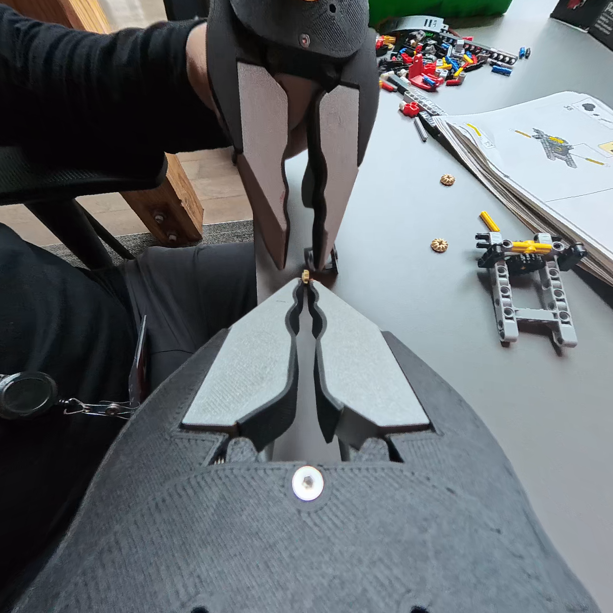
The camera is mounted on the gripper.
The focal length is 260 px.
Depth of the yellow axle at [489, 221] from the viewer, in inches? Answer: 8.6 in, roughly.
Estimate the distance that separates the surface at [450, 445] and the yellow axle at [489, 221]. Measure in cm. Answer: About 22.4 cm apart.
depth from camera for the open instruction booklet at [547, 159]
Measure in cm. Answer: Its depth is about 25.0 cm.
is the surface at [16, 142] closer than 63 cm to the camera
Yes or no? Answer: yes
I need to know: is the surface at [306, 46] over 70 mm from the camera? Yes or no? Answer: yes
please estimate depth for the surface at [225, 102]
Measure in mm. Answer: Roughly 125 mm from the viewpoint.
